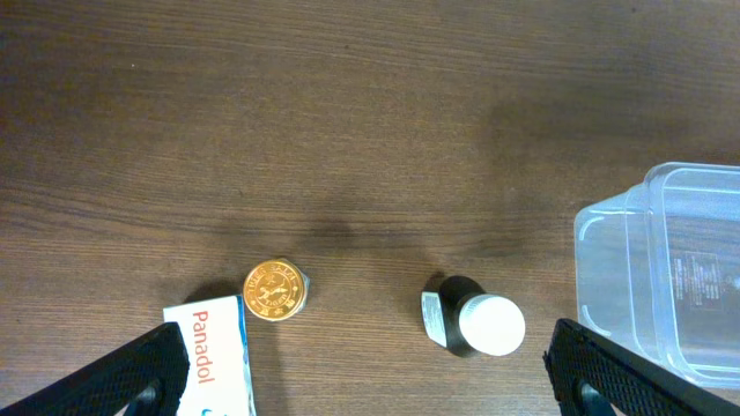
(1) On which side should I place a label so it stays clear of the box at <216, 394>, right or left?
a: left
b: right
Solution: b
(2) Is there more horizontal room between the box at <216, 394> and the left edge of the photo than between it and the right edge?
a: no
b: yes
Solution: a
